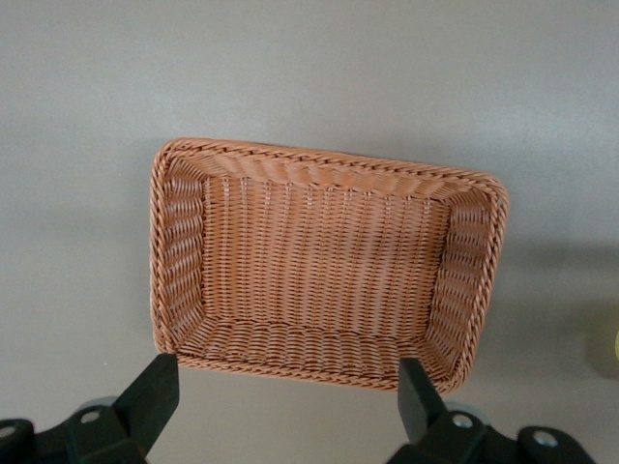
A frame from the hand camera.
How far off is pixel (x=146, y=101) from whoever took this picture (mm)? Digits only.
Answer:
399
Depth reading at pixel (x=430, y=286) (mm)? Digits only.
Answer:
436
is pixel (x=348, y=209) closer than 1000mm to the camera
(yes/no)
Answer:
yes
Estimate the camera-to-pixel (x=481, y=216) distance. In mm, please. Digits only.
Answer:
374
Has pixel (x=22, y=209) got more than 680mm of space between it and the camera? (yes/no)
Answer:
no
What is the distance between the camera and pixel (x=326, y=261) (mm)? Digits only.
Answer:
434
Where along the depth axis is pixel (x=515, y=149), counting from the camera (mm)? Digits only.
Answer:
403
